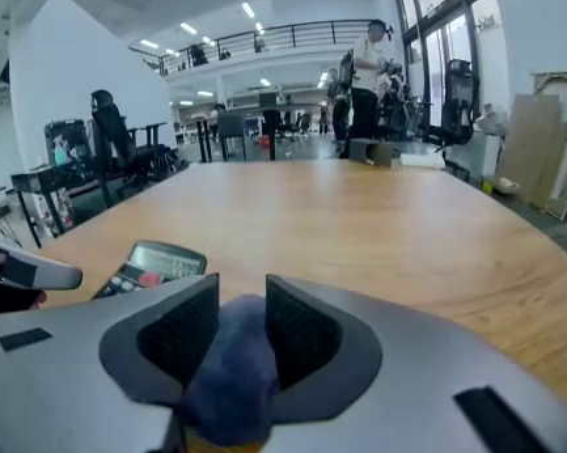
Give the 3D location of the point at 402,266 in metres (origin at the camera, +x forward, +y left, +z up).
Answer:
(0.260, -0.159, -0.057)

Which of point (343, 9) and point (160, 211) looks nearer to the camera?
point (160, 211)

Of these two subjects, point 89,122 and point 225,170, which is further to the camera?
point 89,122

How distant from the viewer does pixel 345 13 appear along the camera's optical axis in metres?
3.827

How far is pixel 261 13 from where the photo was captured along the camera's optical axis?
13.112ft

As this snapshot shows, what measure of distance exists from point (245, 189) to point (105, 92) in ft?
5.964

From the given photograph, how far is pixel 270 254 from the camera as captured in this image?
293 mm

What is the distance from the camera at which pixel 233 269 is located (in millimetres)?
265

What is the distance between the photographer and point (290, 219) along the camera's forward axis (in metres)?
0.380

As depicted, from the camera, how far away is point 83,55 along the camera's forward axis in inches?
52.33

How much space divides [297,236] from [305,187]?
0.743ft

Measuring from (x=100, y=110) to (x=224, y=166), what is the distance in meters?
1.561

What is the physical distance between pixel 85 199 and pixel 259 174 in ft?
8.319

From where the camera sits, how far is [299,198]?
18.28 inches

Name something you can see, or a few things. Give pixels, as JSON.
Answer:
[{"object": "cloth", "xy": [232, 369]}]

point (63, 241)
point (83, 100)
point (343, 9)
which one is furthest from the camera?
point (343, 9)

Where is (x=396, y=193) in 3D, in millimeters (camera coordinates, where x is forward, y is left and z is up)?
(464, -277, 71)

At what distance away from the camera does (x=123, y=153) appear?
1.400 meters
